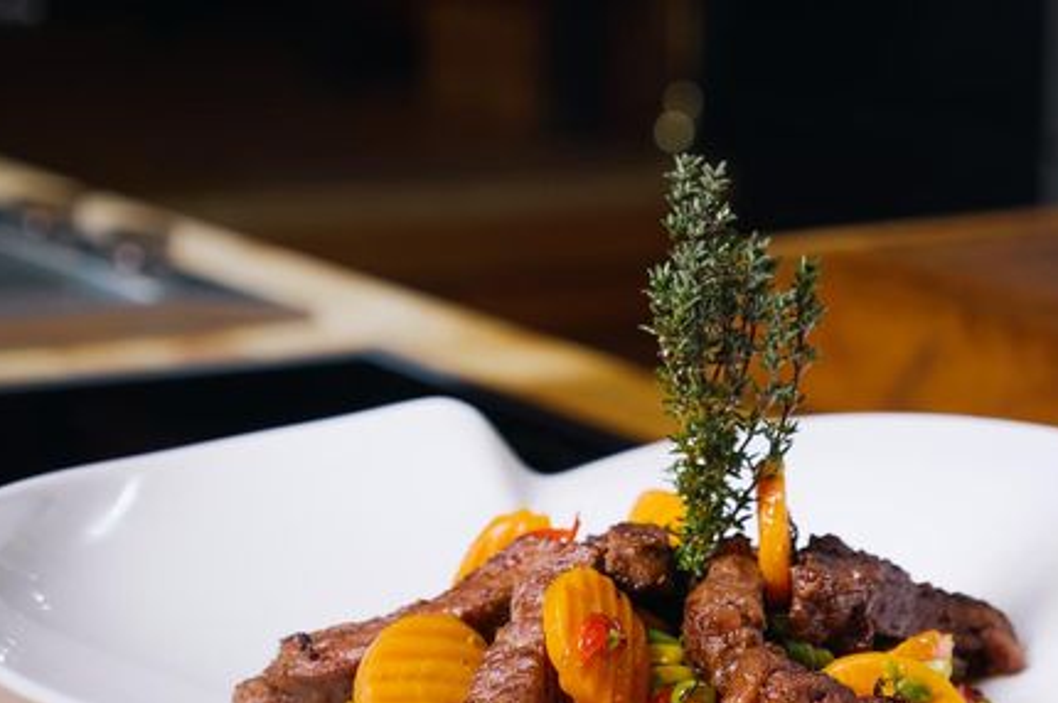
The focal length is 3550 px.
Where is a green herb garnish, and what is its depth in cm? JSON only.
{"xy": [727, 357], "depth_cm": 70.3}
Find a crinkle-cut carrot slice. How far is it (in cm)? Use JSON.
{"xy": [414, 679], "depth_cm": 69.4}
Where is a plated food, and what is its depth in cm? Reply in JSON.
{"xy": [670, 586], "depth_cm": 71.4}
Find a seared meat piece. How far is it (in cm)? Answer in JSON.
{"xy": [343, 645], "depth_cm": 71.7}
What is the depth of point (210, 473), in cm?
79.7
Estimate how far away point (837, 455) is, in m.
0.83
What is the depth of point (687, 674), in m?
0.69
